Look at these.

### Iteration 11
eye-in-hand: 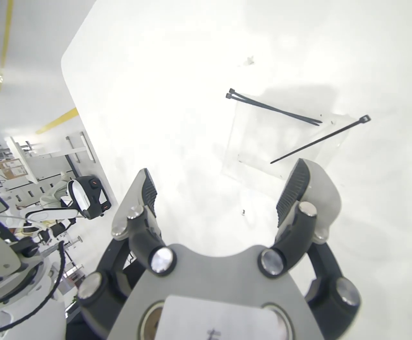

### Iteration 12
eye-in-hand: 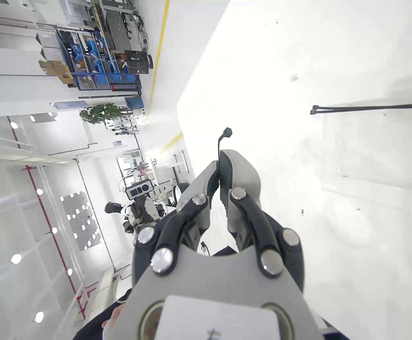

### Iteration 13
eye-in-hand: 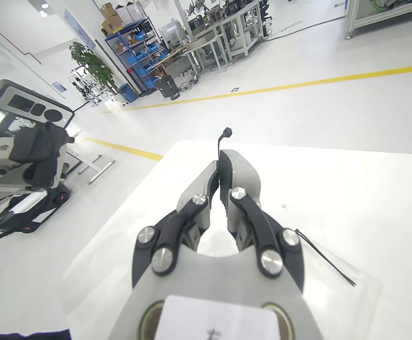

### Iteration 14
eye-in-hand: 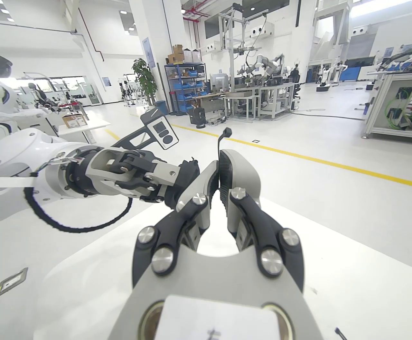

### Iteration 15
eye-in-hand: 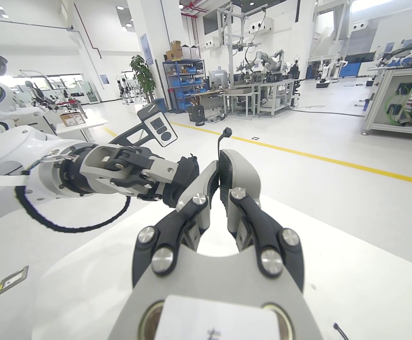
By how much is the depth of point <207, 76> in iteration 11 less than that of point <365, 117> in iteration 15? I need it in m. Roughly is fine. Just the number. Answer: 2.80
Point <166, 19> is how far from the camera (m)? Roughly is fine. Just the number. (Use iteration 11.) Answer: 0.19
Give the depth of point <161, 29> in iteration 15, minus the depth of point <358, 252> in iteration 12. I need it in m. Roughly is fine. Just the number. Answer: 4.39
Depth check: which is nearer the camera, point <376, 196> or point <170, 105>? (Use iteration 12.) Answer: point <376, 196>
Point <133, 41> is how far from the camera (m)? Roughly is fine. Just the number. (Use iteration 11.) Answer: 0.23
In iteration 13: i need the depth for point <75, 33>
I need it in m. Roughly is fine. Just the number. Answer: 4.04
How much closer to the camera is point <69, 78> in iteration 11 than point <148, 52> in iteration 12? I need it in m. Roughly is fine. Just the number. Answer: 2.69
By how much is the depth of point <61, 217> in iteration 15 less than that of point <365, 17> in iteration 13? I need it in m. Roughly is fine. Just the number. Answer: 0.40
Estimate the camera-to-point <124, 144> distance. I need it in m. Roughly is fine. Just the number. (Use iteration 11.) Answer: 0.35
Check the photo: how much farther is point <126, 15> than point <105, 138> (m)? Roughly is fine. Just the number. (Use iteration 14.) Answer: 2.68
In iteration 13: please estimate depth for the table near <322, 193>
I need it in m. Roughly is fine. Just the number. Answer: 0.30
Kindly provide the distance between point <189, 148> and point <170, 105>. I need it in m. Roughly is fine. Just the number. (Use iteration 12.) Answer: 2.52
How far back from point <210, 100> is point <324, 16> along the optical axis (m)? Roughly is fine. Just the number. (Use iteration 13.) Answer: 0.49
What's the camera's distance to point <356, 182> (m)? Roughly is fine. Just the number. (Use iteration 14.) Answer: 1.51
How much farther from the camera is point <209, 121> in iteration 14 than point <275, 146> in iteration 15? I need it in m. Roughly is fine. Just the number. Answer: 1.66
